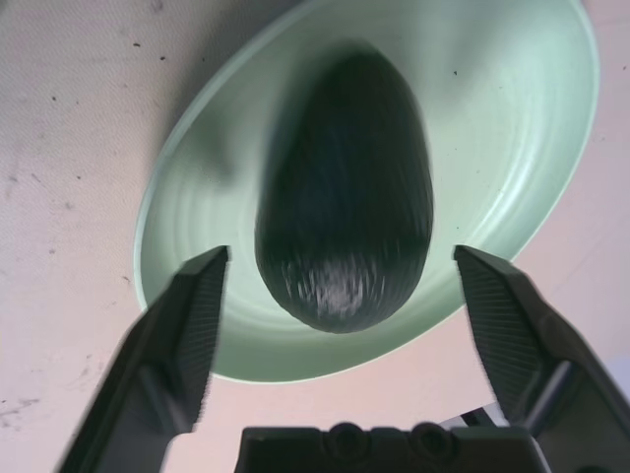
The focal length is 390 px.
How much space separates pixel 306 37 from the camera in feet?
0.376

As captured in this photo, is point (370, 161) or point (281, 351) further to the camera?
point (281, 351)

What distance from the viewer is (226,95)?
0.118 meters

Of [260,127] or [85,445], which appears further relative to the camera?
[260,127]

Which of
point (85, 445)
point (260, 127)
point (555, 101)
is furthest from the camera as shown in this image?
point (555, 101)

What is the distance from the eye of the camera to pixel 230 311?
181mm

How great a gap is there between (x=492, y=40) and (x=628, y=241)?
0.262 meters

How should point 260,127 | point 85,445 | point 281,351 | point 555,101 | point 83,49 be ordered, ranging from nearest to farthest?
point 85,445 < point 83,49 < point 260,127 < point 555,101 < point 281,351

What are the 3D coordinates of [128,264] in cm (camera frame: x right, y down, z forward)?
(-7.2, 1.1, 15.4)

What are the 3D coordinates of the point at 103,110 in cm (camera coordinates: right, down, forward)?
(-6.1, -3.7, 11.4)

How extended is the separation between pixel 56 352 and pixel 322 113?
0.513 ft

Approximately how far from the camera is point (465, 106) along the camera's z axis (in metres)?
0.154

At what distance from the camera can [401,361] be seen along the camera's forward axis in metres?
0.300

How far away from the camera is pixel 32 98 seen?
0.343 feet

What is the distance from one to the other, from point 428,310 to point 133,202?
16.8 centimetres

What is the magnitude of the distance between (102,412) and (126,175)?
8.5cm

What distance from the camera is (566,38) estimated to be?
0.138 m

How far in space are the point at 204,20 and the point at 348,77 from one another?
0.044m

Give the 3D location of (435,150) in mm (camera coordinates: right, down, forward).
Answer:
(54, -37, 165)

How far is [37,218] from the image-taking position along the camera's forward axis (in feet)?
0.418

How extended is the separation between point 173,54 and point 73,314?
4.51 inches

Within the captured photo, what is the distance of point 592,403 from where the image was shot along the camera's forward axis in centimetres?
7.1
